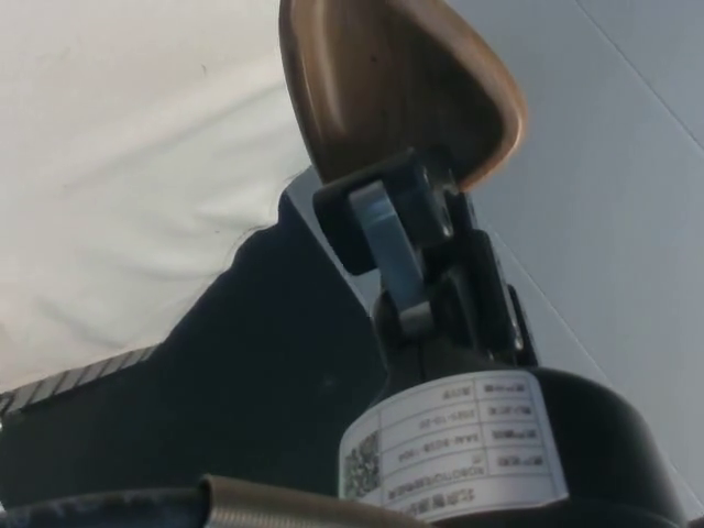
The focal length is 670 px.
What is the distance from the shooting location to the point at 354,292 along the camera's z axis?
1550 mm

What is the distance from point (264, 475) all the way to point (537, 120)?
0.877 m

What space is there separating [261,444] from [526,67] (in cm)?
90.0

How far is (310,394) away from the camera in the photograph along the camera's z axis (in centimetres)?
145.7

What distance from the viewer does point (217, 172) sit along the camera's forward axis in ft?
2.450

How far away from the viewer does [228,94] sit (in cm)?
62.5

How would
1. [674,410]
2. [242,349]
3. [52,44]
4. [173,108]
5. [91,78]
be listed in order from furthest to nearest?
[242,349] → [674,410] → [173,108] → [91,78] → [52,44]

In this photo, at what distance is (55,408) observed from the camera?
1.181 metres

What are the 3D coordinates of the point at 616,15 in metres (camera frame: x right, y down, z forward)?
(0.431, -0.428, 1.108)

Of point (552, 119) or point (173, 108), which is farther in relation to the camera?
point (552, 119)

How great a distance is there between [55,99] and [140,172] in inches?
6.29

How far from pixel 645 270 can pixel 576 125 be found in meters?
0.275

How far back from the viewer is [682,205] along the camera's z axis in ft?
3.560

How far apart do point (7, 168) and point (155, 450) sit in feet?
2.830

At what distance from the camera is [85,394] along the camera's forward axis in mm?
1232

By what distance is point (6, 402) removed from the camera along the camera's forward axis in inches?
39.10

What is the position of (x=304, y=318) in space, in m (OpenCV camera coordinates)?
(-0.113, 0.095, 1.506)

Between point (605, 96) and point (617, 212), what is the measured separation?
19.8cm

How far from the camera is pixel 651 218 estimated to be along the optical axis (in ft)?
3.683

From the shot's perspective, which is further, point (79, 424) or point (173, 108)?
point (79, 424)

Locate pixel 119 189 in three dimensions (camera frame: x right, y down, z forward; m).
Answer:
(-0.230, -0.085, 0.660)

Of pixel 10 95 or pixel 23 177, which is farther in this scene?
pixel 23 177

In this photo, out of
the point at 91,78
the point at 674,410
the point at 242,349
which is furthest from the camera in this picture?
the point at 242,349
